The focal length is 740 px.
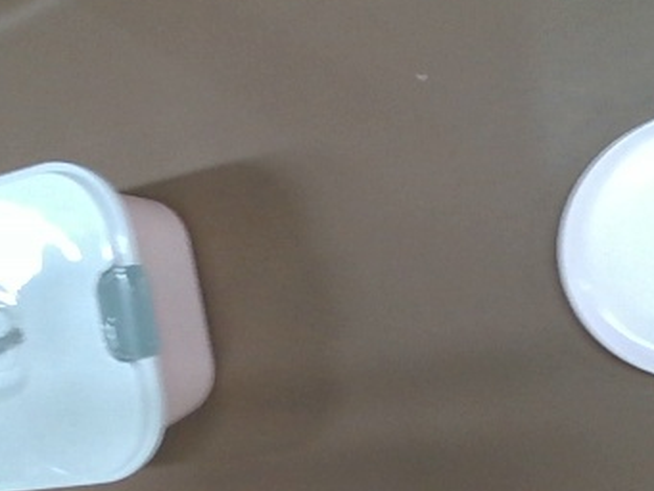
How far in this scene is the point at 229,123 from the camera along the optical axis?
644 millimetres

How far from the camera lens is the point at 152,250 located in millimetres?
567

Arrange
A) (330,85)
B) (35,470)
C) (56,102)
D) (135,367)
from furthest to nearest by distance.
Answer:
(56,102) > (330,85) > (35,470) > (135,367)

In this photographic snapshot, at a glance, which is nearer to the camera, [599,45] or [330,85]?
[599,45]

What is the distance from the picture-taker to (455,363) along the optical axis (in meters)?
0.58

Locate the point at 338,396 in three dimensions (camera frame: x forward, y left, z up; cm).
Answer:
(61.8, -0.9, -12.7)

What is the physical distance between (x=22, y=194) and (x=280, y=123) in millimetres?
216

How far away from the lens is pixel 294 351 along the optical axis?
2.065 feet

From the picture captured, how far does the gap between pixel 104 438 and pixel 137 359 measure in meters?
0.07

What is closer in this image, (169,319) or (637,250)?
(637,250)

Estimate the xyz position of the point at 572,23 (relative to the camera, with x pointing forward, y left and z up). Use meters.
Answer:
(0.552, -0.173, 0.156)

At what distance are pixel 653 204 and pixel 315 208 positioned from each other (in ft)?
0.82

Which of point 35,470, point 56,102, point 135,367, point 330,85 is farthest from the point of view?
point 56,102

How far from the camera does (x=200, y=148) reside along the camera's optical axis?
654 mm

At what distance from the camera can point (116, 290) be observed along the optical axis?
504mm

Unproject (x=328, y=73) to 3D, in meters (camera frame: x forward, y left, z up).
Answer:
(0.613, 0.000, 0.137)

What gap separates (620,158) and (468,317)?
0.512ft

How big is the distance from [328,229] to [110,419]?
0.759ft

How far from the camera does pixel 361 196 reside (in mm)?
607

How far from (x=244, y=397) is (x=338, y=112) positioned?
0.845ft

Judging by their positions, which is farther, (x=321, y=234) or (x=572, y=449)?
(x=321, y=234)

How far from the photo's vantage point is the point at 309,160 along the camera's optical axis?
2.037 feet

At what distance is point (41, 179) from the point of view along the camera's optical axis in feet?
1.72
